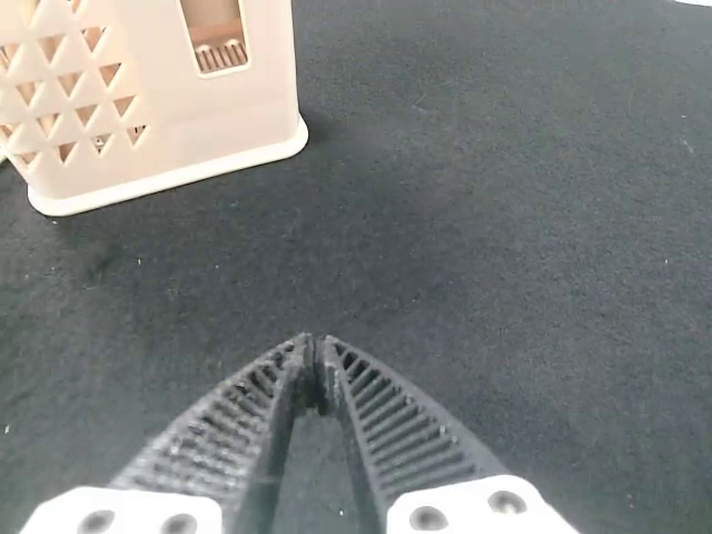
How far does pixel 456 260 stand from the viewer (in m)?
0.251

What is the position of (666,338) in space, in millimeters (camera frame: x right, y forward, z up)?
(141, 225, -35)

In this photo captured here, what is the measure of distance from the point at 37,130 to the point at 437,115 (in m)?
0.223

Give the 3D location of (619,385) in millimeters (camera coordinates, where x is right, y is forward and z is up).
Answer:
(112, 212, -52)

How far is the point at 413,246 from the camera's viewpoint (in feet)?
0.838

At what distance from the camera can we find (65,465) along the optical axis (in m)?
0.193

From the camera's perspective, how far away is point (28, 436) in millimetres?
199

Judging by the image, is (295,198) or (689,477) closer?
(689,477)

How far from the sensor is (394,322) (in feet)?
0.757

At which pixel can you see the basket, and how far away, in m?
[168,124], 0.271 m

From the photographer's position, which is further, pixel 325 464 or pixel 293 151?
pixel 293 151

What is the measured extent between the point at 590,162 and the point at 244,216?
200 mm

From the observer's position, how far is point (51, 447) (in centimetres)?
19.7

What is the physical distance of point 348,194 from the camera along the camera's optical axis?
27.8 centimetres

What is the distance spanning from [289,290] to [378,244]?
52 mm

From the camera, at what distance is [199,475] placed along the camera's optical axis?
0.284 ft

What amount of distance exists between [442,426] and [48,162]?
250mm
